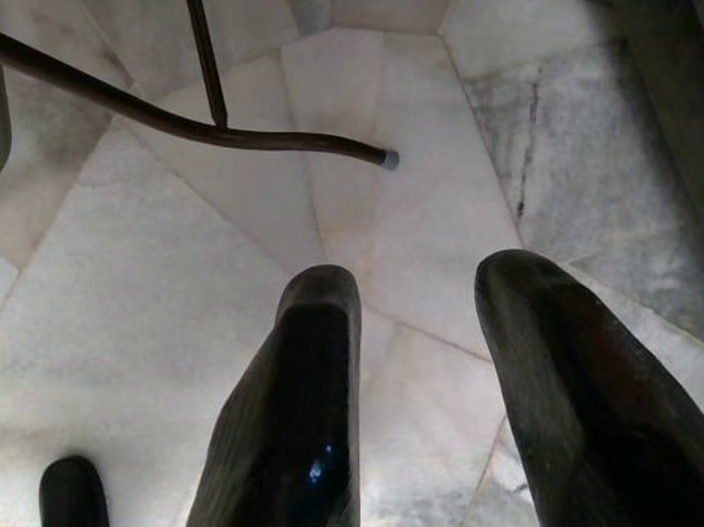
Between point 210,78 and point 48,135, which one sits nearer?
point 210,78

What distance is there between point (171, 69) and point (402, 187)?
1.187 feet

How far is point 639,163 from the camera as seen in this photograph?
72.6 centimetres

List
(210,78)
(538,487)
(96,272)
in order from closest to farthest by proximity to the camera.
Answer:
(538,487) < (210,78) < (96,272)

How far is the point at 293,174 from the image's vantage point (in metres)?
0.708

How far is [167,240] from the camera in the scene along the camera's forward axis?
0.686m

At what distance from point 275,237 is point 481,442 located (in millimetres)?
370

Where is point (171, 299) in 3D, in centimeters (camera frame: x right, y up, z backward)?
(-22.9, -4.6, -67.1)

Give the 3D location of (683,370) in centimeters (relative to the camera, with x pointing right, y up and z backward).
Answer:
(43.4, -14.1, -66.8)

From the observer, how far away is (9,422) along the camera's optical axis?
2.097 ft

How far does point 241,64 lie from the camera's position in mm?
741

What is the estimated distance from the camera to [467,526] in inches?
24.69

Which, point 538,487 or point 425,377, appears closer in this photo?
point 538,487

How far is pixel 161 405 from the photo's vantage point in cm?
64.5

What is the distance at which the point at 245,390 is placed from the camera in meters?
0.068

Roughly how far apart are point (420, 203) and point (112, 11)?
0.520 m

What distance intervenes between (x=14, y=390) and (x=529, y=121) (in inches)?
29.97

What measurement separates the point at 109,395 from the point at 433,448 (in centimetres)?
40.6

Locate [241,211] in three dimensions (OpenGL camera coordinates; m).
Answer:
(-0.144, 0.068, -0.695)

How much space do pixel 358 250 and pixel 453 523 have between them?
0.359 meters

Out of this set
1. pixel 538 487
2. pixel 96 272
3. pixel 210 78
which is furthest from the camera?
pixel 96 272

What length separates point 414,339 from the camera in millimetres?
669

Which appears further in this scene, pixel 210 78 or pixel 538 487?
pixel 210 78
